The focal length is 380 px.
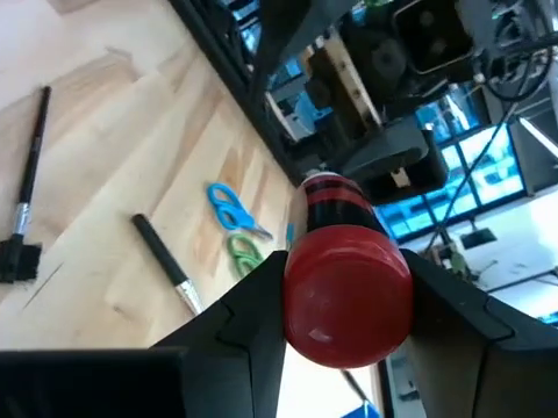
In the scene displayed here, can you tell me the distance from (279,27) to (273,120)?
0.47m

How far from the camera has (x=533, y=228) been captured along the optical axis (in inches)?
161.74

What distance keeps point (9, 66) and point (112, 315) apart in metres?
0.18

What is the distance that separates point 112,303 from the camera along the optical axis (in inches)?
10.60

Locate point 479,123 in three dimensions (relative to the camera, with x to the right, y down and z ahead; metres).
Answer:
(2.305, -0.983, 4.152)

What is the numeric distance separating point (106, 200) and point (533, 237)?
4.87 m

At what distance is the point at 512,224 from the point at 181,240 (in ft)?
15.67

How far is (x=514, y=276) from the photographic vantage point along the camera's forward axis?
405.1 cm

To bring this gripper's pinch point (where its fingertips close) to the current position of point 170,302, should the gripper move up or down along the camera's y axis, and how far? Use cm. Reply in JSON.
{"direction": "down", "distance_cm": 5.8}

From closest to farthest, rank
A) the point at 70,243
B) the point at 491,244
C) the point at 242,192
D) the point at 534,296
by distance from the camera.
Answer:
the point at 70,243, the point at 242,192, the point at 534,296, the point at 491,244

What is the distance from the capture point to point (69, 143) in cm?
29.1

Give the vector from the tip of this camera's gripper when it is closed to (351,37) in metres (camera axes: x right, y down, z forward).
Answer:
(0.024, -0.123, 0.122)

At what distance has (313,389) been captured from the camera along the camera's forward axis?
1.509ft

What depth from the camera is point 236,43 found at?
642 mm

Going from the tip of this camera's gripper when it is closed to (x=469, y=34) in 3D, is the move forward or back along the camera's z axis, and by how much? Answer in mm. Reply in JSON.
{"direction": "forward", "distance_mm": 101}

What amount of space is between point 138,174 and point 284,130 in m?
0.39

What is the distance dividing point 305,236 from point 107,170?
0.26 metres

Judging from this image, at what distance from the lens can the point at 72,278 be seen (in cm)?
25.1

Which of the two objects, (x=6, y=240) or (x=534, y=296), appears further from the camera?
(x=534, y=296)

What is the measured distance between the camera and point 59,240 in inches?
9.98

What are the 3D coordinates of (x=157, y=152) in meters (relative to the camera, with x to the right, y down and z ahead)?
(-0.117, -0.055, 0.380)

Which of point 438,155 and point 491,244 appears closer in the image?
point 438,155

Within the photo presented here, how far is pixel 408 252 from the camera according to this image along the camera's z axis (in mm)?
100

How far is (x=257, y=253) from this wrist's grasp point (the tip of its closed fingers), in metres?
0.36

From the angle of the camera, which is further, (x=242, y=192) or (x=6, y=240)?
(x=242, y=192)

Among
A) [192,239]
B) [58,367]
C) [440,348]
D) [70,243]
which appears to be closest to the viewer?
[58,367]

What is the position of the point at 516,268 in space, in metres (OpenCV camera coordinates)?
(2.699, 0.682, 4.070)
